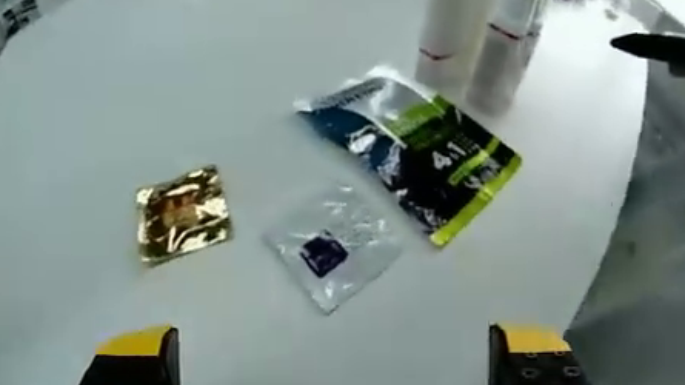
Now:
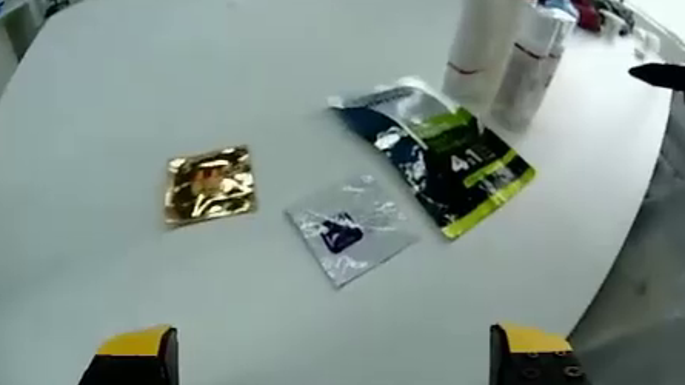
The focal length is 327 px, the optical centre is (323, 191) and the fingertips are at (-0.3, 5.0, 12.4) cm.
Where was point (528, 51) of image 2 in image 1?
[505, 31]
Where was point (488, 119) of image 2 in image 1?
[466, 104]
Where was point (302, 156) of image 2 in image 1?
[274, 171]
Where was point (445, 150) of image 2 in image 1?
[425, 146]
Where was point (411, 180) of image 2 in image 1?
[392, 185]
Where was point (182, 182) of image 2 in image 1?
[153, 215]
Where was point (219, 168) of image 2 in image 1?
[189, 195]
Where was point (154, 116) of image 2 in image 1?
[118, 142]
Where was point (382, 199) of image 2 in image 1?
[364, 210]
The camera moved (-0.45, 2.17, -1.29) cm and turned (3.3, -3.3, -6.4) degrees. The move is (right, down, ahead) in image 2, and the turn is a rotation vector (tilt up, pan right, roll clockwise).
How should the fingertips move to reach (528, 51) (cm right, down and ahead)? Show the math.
Match in image 1: (505, 31)
Lens distortion: too large to triangulate
Depth ≈ 21.5 cm
Right of the camera ≈ 17.1 cm
Down from the camera ≈ -11.7 cm
Offset = (right, down, depth) − fingertips = (17.1, -11.7, 21.5) − (-0.3, 5.0, 12.4) = (17.4, -16.7, 9.1) cm
Between the fingers? no
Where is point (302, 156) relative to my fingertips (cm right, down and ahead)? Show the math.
Match in image 1: (274, 171)
Lens distortion: small
Without the rotation = (274, 171) rotated by (-3.3, 3.3, 6.4) degrees = (295, 186)
Parallax in y = 186 − 156 = 30 px
Pixels from centre = 186 − 191 = -5 px
Depth = (focal length × move down − pixels from centre × move ahead) ÷ parallax = (327 × 2.17 − (-5) × (-1.29)) ÷ 30 = (709.59 − 6.45) ÷ 30 = 703.14 ÷ 30 = 23.4 cm
Right of the camera = (x − centre x) × depth ÷ focal length = (302 − 323) × 23.4 ÷ 327 = -1.5 cm
Down from the camera = (y − centre y) × depth ÷ focal length = (156 − 191) × 23.4 ÷ 327 = -2.5 cm
Offset = (right, down, depth) − fingertips = (-1.5, -2.5, 23.4) − (-0.3, 5.0, 12.4) = (-1.2, -7.5, 11.0) cm
Between the fingers? no
